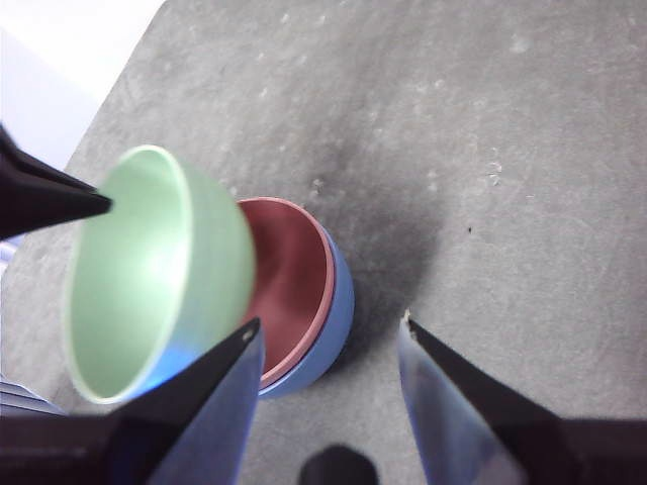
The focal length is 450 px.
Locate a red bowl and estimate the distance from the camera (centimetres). (292, 272), 39.7cm
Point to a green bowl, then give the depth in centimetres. (153, 268), 33.4cm
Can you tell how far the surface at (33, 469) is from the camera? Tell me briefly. Around 5.3cm.
